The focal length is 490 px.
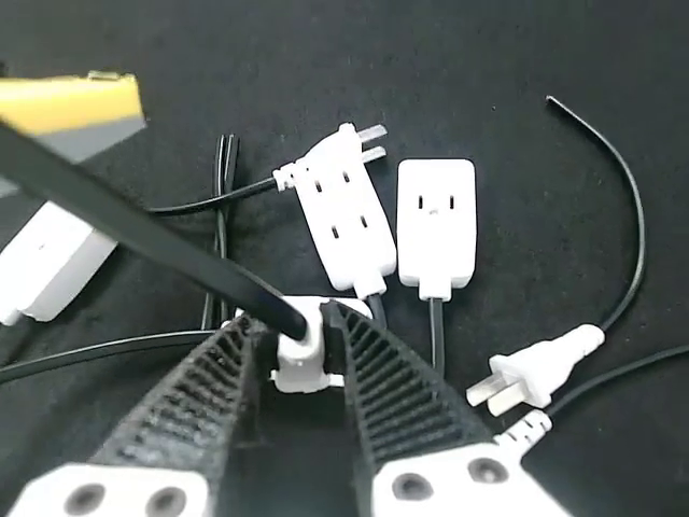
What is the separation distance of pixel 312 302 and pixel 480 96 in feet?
0.497

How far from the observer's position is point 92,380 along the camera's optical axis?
19.1 cm

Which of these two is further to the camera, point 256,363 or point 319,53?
point 319,53

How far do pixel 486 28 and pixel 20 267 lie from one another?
0.785 ft

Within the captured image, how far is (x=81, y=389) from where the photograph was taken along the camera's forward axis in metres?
0.190

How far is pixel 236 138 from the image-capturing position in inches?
9.14

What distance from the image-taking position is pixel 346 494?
164mm

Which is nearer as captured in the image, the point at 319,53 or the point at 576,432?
the point at 576,432

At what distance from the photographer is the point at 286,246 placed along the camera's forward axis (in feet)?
0.681

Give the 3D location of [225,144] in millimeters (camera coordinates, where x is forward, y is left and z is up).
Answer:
(229, 53, 50)

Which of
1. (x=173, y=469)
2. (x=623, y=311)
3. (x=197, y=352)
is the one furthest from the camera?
(x=623, y=311)

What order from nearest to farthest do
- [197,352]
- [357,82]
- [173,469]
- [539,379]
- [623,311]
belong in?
[173,469], [197,352], [539,379], [623,311], [357,82]

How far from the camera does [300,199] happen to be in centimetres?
19.6

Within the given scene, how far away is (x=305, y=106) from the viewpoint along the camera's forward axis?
0.788ft

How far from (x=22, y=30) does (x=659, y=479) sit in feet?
1.254

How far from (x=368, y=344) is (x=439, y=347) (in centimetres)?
6.7

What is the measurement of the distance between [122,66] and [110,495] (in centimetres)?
25.4

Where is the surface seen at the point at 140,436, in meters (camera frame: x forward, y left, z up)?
(0.085, 0.034, -0.032)

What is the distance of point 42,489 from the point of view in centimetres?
7.1

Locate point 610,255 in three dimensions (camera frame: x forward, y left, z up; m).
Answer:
(0.190, -0.105, -0.001)

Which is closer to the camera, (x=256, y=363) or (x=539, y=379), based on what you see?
(x=256, y=363)

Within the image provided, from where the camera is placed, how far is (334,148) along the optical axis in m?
0.203
